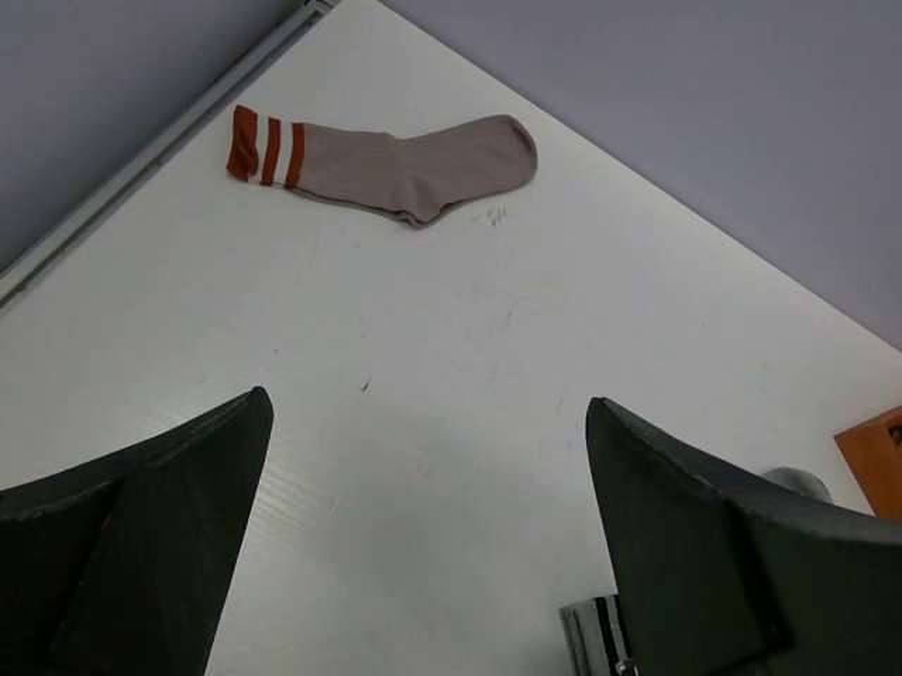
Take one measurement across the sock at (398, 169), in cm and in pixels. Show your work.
Actual span ≈ 28.5 cm
Endpoints: (227, 163), (533, 175)
Span in the image = sqrt((533 - 227)^2 + (175 - 163)^2) = 306 px
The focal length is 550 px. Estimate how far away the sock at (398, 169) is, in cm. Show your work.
Distance = focal length * actual span / span in the image = 550 * 28.5 / 306 = 51.2 cm
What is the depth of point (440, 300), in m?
0.464
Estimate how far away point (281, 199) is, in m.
0.449
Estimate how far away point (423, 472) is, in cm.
40.1
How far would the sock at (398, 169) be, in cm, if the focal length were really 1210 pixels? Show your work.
Distance = focal length * actual span / span in the image = 1210 * 28.5 / 306 = 112.7 cm
